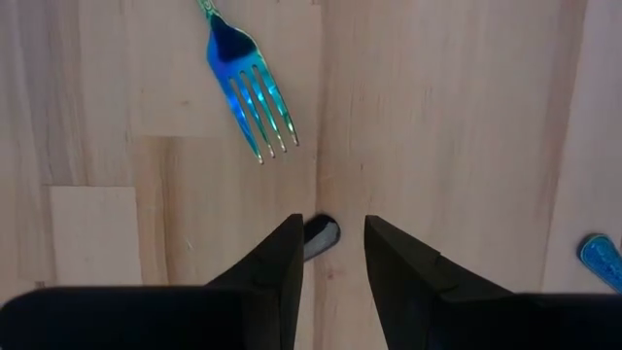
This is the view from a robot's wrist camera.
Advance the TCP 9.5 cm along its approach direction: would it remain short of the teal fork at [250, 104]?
nope
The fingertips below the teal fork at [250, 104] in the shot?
yep
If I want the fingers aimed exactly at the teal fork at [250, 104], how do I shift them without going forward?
left 4.2 cm / up 3.6 cm
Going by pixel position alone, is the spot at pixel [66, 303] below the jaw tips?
yep
